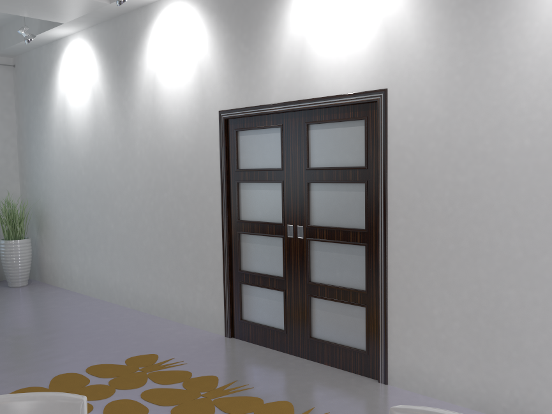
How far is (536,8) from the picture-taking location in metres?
3.14

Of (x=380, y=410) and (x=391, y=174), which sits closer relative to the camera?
(x=380, y=410)

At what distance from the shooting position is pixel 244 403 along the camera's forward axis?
369cm

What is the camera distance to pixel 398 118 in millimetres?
3790

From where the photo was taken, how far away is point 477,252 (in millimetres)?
3460

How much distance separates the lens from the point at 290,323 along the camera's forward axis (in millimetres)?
4638

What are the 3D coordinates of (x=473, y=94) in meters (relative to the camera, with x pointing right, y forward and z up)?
(1.19, 3.42, 0.68)

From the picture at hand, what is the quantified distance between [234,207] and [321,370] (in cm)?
162

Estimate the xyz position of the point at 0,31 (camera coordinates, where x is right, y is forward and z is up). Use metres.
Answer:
(-3.69, 7.65, 2.36)

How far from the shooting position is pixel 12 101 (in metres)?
8.21

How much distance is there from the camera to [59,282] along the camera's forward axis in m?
7.59

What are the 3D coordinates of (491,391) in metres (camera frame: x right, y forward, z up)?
(1.32, 3.45, -1.13)

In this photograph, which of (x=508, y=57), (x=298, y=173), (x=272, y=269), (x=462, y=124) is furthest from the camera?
(x=272, y=269)

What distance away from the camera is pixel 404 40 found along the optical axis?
147 inches

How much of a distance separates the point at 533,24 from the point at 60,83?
581 cm

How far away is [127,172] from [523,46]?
428 cm

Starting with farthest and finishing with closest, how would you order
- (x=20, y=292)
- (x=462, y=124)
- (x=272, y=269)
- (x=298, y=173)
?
(x=20, y=292) > (x=272, y=269) > (x=298, y=173) > (x=462, y=124)

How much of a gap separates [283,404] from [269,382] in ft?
1.32

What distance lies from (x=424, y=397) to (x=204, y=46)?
347cm

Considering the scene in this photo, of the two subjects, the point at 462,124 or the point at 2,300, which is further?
the point at 2,300

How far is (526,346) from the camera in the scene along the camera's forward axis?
3.28 meters

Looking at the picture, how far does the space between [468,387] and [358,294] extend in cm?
98

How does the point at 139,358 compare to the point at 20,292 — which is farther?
the point at 20,292
